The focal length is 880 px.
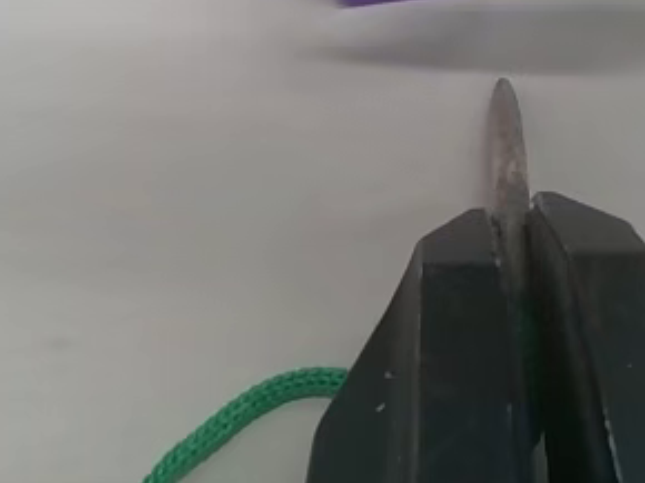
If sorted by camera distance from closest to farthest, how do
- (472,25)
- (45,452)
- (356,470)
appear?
(356,470) → (45,452) → (472,25)

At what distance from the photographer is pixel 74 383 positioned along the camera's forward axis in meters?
0.103

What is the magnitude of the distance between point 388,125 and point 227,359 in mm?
42

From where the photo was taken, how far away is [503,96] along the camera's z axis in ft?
0.409

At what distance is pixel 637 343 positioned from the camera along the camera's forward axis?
0.218 ft

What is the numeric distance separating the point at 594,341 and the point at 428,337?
0.013 m

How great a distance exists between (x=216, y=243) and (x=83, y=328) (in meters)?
0.018

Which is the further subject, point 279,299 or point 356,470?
point 279,299

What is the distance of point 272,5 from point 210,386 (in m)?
0.070

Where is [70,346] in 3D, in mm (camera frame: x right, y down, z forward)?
(-28, 12, 106)

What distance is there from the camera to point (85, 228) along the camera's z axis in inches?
4.57

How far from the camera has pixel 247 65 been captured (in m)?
0.135

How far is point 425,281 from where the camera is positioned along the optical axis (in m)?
0.075

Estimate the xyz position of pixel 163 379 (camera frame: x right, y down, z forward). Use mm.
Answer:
(-17, 15, 102)

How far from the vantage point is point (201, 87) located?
0.132m

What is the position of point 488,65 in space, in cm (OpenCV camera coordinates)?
(2.6, -2.7, 13.3)

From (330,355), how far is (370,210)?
0.022 m

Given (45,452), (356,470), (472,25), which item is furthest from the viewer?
(472,25)

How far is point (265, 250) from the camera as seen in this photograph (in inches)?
4.39

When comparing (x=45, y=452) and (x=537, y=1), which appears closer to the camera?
(x=45, y=452)

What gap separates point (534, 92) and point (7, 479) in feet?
0.279

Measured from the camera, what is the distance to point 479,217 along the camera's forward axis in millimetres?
89

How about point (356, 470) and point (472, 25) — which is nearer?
point (356, 470)
